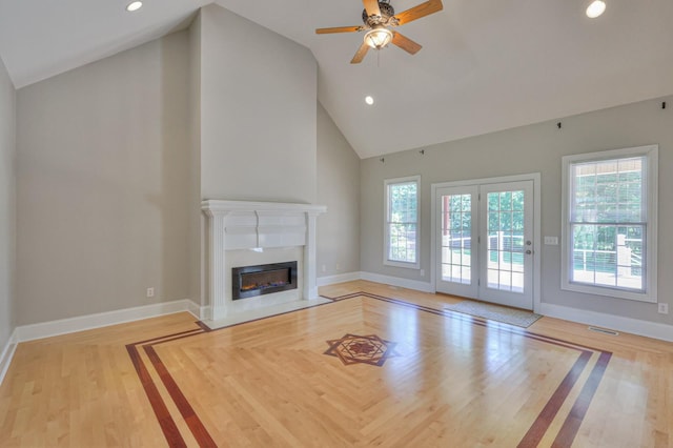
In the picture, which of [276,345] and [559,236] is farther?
[559,236]

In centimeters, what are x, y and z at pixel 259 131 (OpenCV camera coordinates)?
(-121, -144, 502)

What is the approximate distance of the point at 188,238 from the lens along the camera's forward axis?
4867 mm

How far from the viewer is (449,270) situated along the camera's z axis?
5934mm

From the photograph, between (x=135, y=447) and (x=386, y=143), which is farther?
(x=386, y=143)

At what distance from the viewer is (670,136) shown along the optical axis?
3.75 meters

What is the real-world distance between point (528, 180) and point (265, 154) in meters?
4.09

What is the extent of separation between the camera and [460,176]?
576cm

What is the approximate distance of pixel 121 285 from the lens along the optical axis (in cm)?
436

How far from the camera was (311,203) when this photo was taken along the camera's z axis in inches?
224

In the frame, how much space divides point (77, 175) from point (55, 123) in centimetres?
64

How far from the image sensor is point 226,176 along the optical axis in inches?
185

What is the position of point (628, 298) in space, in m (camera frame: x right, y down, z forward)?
(3.68, 0.93, 4.04)

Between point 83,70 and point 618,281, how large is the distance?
24.1 feet

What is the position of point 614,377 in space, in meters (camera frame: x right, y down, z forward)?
(2.55, 1.40, 2.94)

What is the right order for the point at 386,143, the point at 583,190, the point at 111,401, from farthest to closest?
the point at 386,143
the point at 583,190
the point at 111,401

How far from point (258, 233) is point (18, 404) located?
301cm

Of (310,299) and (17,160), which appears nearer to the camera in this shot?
(17,160)

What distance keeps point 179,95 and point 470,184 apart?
194 inches

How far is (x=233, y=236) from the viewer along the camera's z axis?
4668 mm

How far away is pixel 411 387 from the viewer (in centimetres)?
274

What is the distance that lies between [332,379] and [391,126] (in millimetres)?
4822

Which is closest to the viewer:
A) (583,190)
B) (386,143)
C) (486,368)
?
(486,368)
